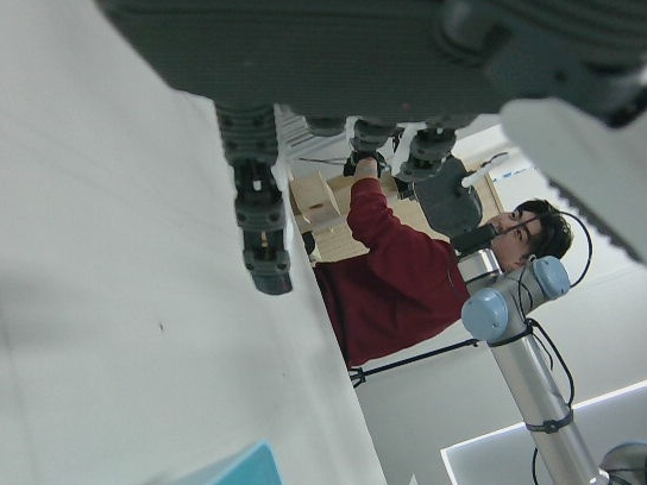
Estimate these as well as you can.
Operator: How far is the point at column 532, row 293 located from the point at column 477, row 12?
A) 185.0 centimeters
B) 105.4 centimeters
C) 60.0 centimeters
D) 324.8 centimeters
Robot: B)
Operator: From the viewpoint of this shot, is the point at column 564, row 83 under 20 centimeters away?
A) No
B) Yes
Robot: B)
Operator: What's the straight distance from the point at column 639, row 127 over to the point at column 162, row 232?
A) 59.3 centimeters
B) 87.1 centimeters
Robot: A)
